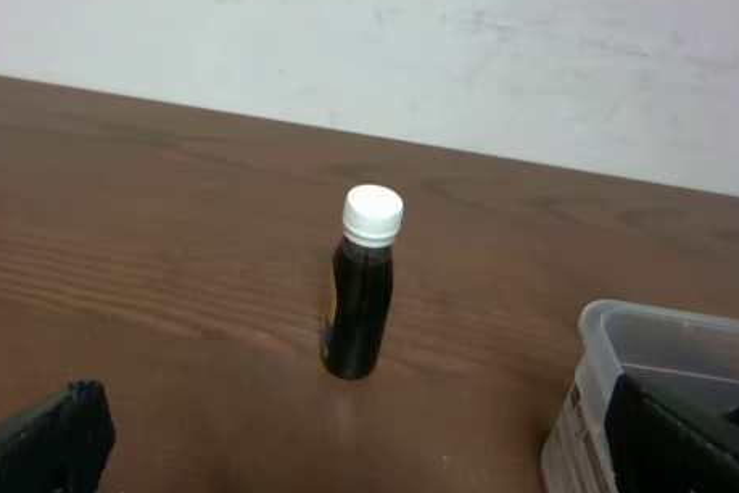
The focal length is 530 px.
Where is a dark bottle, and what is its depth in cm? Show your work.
Pixel: (363, 290)
Opposite edges: (332, 278), (391, 286)
Apparent size = sqrt((391 - 332)^2 + (286 - 278)^2) = 60 px
True size ≈ 3.2 cm
Depth = focal length * true size / apparent size = 530 * 3.2 / 60 = 28.3 cm
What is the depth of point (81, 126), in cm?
54.5
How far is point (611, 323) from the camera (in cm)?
23.1
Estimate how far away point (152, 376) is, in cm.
29.3
